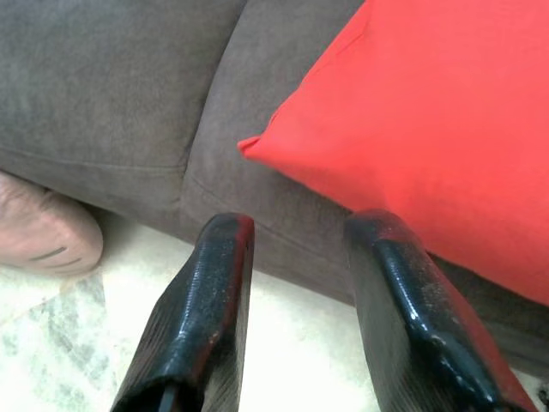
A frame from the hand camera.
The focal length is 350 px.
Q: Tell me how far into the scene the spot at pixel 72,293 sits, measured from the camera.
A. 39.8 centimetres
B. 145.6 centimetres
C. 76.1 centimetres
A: C
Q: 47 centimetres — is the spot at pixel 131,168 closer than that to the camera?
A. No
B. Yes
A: B
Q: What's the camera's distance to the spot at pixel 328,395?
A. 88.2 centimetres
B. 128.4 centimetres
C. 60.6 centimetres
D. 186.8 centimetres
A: C
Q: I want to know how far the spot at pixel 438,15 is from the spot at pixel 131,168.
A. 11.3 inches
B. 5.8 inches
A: A
